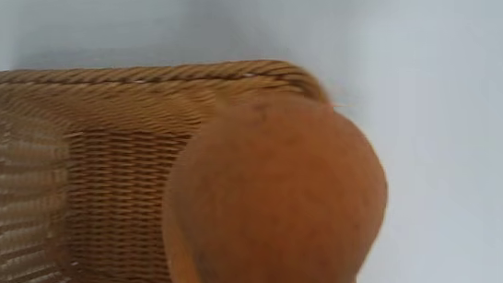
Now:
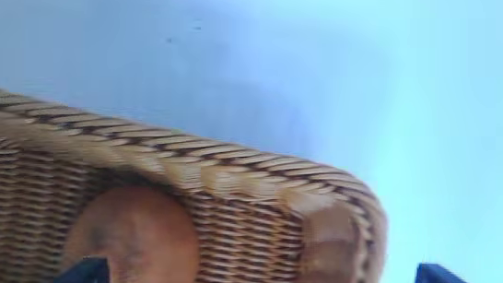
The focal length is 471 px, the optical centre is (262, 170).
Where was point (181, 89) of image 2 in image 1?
[194, 55]
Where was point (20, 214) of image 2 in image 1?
[92, 179]
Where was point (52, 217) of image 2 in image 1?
[114, 177]
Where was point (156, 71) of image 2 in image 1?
[173, 45]
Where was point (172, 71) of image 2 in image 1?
[185, 42]
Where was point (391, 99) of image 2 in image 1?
[375, 13]
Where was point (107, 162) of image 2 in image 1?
[137, 120]
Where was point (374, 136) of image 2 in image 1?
[364, 52]
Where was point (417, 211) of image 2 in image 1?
[420, 113]
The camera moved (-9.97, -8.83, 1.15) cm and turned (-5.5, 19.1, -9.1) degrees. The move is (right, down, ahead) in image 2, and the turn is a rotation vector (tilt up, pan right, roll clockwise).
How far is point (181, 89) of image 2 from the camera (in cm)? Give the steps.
Same point in image 1: (194, 55)
Lens distortion: small
Corrected for the turn = (194, 55) rotated by (5.5, -19.1, 9.1) degrees = (41, -34)
Disparity in x = 41 − 181 = -140 px
Pixels from centre = 41 − 262 = -221 px
Depth = (focal length × move right − pixels from centre × move ahead) ÷ disparity = (471 × (-9.97) − (-221) × 1.15) ÷ (-140) = (-4695.87 − (-254.15)) ÷ (-140) = -4441.72 ÷ (-140) = 31.7 cm
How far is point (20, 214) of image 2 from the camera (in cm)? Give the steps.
Same point in image 1: (92, 179)
Lens distortion: small
Corrected for the turn = (92, 179) rotated by (5.5, -19.1, 9.1) degrees = (-115, 83)
Disparity in x = -115 − 20 = -135 px
Pixels from centre = -115 − 262 = -377 px
Depth = (focal length × move right − pixels from centre × move ahead) ÷ disparity = (471 × (-9.97) − (-377) × 1.15) ÷ (-135) = (-4695.87 − (-433.55)) ÷ (-135) = -4262.32 ÷ (-135) = 31.6 cm
